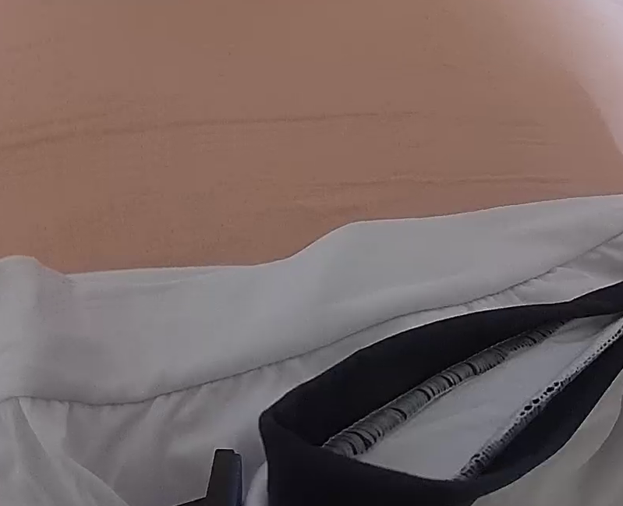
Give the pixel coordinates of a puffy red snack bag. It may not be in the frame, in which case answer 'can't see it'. can't see it
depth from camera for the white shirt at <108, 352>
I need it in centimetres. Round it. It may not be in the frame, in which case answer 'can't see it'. 13 cm
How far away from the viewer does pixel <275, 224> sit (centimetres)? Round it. 17 cm
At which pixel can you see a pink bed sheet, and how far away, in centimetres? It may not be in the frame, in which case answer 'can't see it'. <186, 117>, 19 cm
